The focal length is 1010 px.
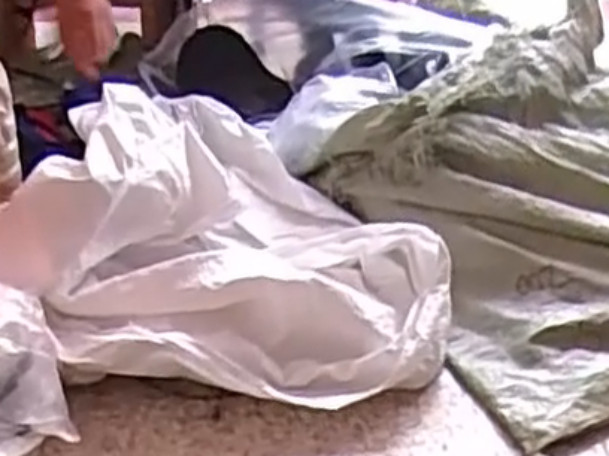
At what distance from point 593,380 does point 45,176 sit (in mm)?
656

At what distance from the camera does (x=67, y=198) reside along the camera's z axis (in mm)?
1115

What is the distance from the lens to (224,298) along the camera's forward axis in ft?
3.753

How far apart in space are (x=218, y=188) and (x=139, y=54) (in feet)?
1.802

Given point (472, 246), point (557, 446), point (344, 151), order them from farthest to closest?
point (344, 151)
point (472, 246)
point (557, 446)

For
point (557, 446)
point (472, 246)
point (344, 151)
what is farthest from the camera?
point (344, 151)

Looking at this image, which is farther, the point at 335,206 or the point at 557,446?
the point at 335,206

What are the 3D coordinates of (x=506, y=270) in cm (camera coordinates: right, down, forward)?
(24.9, 5.2, 125.7)

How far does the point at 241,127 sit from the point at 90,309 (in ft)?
1.450

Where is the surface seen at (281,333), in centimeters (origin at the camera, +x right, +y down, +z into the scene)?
(-2.7, 12.0, 115.3)

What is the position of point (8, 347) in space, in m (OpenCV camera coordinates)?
(-0.290, 0.118, 0.979)

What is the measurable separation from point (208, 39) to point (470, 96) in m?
0.452

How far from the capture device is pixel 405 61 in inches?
60.94

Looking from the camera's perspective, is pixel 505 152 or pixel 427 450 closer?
pixel 427 450

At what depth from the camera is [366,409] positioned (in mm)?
1140

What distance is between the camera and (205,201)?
1229 millimetres

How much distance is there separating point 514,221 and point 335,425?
14.01 inches

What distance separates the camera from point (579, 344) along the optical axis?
118.6cm

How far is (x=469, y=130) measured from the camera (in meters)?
1.339

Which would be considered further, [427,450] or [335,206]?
[335,206]

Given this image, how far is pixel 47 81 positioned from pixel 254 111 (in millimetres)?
349

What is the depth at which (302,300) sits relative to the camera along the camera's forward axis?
115.0cm

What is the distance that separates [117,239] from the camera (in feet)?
3.898
